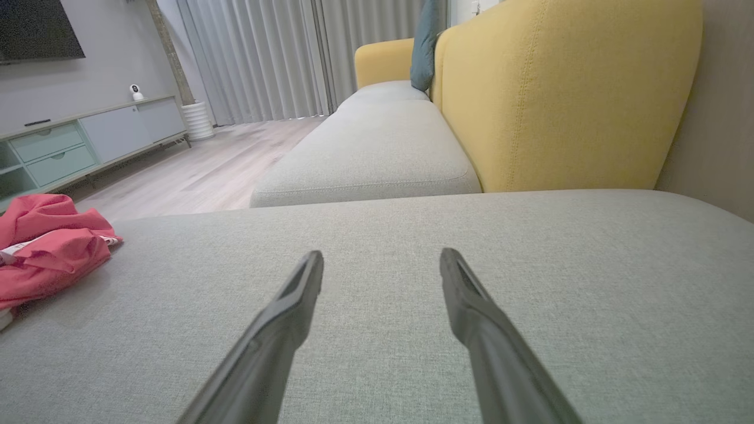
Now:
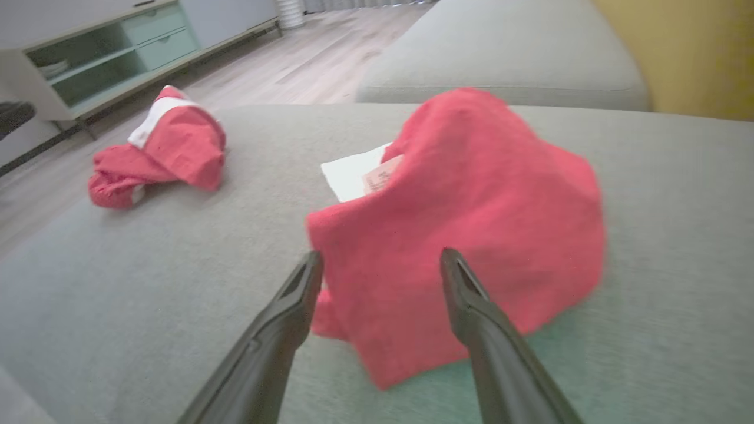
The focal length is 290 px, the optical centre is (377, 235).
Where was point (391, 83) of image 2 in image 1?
[280, 188]
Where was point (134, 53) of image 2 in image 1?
[21, 170]
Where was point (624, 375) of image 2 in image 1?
[422, 402]
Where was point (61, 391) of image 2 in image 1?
out of view
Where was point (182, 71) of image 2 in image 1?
[79, 184]
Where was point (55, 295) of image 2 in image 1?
out of view
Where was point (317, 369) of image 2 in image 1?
out of view
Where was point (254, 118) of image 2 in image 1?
[139, 231]
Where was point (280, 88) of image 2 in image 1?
[187, 194]
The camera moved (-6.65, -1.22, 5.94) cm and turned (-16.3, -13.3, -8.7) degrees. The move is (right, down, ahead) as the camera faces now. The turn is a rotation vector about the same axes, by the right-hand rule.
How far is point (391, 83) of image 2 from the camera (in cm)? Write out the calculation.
In image 1: (280, 188)
Lens distortion: small
Corrected for the turn = (280, 188) rotated by (16.3, 13.3, 8.7) degrees = (360, 91)
Parallax in x = 360 − 391 = -31 px
Pixels from centre = 360 − 377 = -17 px
Depth = (focal length × move right − pixels from centre × move ahead) ÷ parallax = (290 × (-6.65) − (-17) × 5.94) ÷ (-31) = (-1928.5 − (-100.98)) ÷ (-31) = -1827.52 ÷ (-31) = 59.0 cm
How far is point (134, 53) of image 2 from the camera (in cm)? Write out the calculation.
In image 1: (21, 170)
Lens distortion: too large to triangulate
Depth ≈ 168.2 cm
